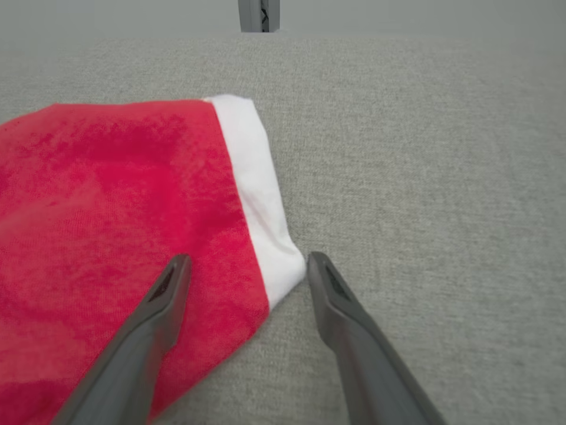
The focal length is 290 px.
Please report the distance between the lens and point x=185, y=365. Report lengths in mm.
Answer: 87 mm.
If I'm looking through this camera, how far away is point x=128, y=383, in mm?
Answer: 57 mm.
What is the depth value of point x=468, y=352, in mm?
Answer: 100 mm.
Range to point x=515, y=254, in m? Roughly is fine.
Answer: 0.12 m.
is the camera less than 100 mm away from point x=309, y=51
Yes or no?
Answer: No.
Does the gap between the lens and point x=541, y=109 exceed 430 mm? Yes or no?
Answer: No.
